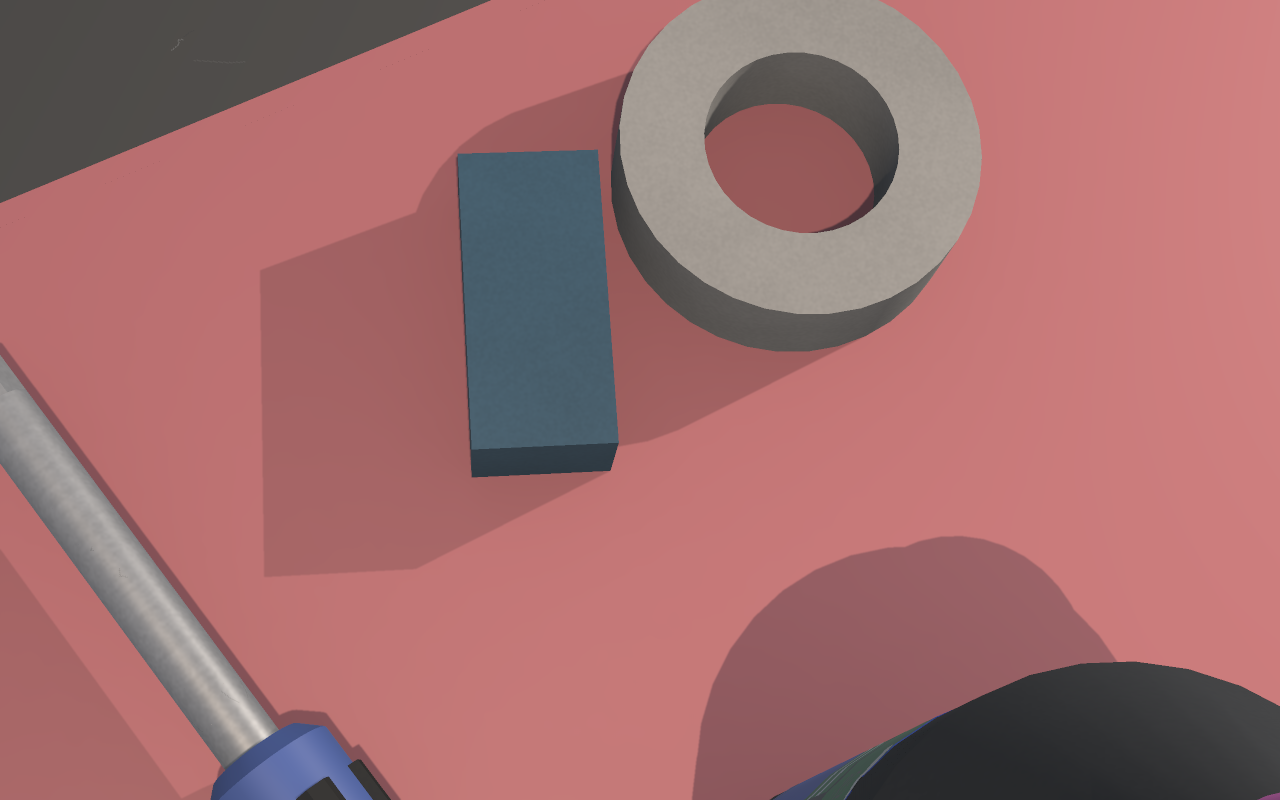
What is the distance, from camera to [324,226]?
0.987 ft

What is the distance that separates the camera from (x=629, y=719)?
0.282 m

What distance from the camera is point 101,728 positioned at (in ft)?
0.900

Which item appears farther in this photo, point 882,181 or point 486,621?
point 882,181

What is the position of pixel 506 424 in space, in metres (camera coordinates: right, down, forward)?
(-0.020, 0.004, 0.276)

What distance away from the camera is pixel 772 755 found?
0.282 meters

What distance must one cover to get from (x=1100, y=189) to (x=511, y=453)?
116mm

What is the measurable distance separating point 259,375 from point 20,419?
1.52 inches

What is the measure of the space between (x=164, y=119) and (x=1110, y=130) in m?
0.393

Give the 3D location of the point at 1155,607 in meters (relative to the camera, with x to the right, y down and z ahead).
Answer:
(0.084, 0.034, 0.295)

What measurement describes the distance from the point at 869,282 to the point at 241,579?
109 mm

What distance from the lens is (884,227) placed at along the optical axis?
289mm

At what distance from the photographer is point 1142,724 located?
0.153 m

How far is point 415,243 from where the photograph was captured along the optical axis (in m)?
0.301

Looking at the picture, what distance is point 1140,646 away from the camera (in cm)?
29.3

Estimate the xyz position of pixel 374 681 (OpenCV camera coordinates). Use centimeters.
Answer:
(-4.1, 4.4, 28.0)

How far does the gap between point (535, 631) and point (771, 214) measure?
0.270 feet

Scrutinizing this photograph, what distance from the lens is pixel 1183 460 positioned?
30.3 centimetres

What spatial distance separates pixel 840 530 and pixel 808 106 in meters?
0.075
